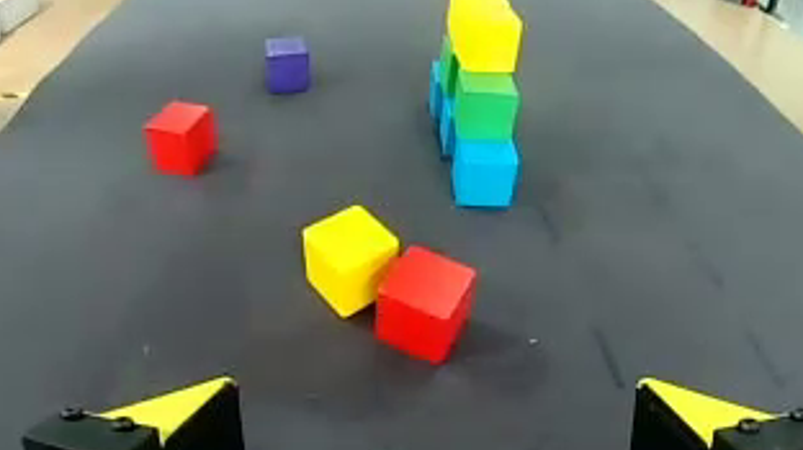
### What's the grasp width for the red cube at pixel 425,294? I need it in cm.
3.3

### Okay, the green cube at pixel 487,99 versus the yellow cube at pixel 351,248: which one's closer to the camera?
yellow cube

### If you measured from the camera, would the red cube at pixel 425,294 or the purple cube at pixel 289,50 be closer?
red cube

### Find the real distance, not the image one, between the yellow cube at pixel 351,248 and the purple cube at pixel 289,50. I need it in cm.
20.4

